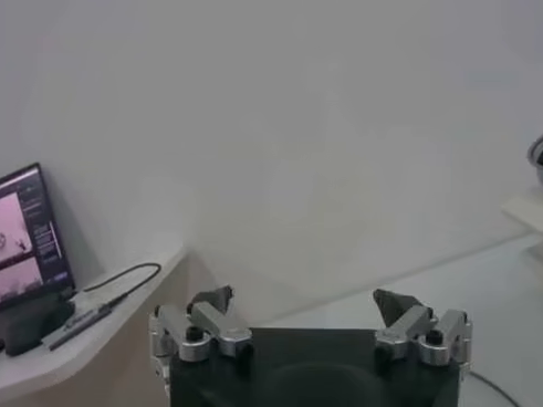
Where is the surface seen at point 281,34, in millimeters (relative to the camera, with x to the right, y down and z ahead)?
(17, -279, 603)

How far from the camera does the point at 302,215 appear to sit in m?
0.67

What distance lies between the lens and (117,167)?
2.291 feet

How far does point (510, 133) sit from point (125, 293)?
650 mm

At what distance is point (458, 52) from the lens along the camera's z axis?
568 mm

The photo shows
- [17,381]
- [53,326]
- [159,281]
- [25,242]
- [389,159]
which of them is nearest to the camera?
[17,381]

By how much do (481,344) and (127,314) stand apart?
454 mm

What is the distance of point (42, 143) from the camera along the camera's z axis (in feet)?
2.32

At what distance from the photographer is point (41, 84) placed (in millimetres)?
681

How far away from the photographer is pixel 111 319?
45.3cm

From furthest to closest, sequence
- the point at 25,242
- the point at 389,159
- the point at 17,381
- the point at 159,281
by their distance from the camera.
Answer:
the point at 25,242 → the point at 389,159 → the point at 159,281 → the point at 17,381

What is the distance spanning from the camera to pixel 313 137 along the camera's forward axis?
2.079ft

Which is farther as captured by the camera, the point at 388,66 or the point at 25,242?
the point at 25,242

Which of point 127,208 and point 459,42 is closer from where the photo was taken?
point 459,42

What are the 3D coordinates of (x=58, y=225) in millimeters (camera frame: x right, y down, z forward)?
(-400, 41, 701)

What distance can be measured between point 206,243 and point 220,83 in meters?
0.30

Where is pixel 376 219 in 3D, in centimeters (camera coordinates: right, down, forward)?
(19.1, 2.9, 65.0)

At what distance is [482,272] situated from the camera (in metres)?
0.57

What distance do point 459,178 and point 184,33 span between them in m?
0.53

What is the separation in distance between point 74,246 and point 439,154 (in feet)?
2.36

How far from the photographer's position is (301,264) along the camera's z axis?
690 millimetres

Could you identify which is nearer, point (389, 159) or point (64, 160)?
point (389, 159)

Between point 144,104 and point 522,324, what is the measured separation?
676 mm
